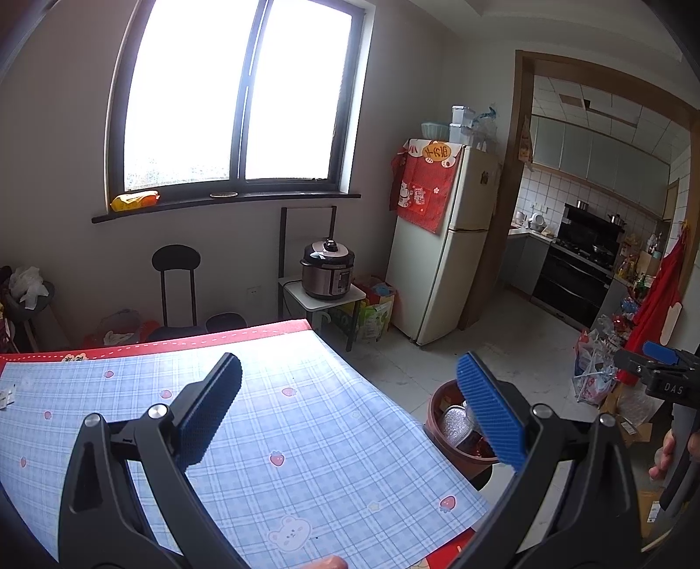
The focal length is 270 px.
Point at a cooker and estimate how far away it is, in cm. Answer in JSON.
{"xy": [327, 263], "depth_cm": 133.9}
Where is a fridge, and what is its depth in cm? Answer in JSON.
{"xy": [431, 271], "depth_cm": 166.2}
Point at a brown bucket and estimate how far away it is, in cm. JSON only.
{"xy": [470, 465], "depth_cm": 42.8}
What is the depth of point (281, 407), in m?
0.478
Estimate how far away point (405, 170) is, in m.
1.674
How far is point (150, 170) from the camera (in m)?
1.009
